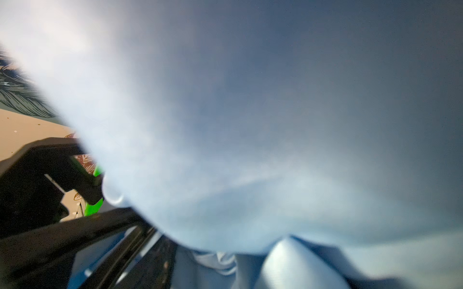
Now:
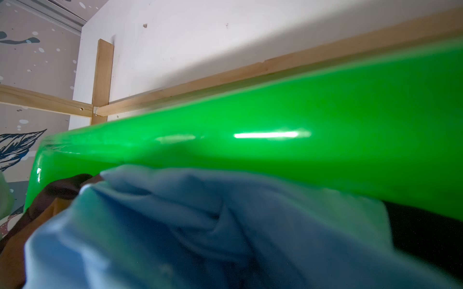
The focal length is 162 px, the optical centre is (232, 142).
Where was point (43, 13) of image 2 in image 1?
out of view
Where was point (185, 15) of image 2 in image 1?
out of view
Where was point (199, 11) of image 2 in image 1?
out of view
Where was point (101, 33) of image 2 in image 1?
out of view
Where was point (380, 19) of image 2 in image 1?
out of view
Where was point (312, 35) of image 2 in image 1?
out of view
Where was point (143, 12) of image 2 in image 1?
out of view
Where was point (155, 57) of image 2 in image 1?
out of view
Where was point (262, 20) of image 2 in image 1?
out of view
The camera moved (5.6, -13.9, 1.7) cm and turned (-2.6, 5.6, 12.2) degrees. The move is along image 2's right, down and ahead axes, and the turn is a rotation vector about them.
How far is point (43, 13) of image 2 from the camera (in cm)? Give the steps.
In image 1: out of view, so can't triangulate
Estimated depth ≈ 45.4 cm
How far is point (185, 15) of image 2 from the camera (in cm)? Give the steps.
In image 1: out of view, so can't triangulate
Estimated depth ≈ 20.0 cm
